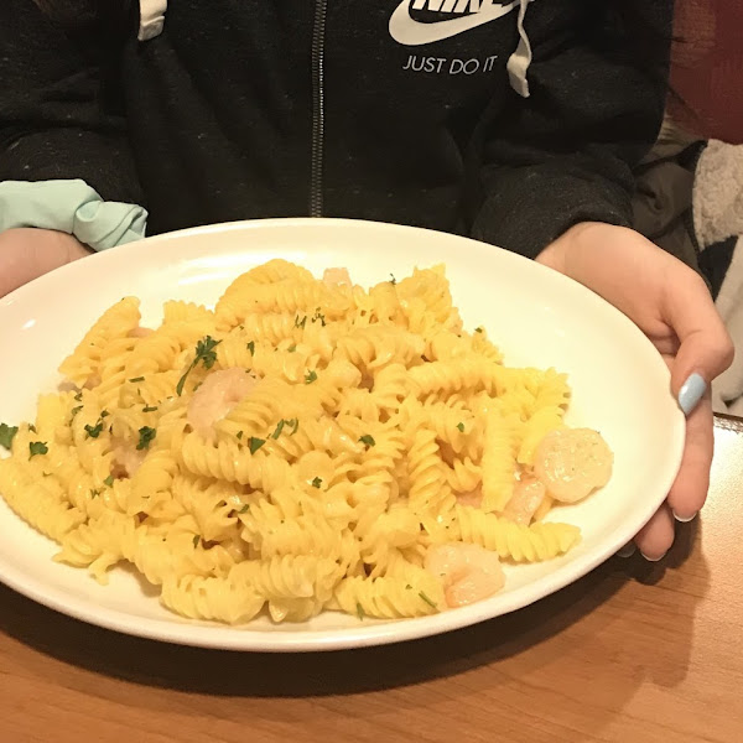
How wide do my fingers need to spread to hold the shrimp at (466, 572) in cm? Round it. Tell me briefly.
About 3 cm.

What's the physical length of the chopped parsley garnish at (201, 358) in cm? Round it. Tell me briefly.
Around 3 cm, longest side.

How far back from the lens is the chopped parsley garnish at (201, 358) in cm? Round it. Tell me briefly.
It's 61 cm away.

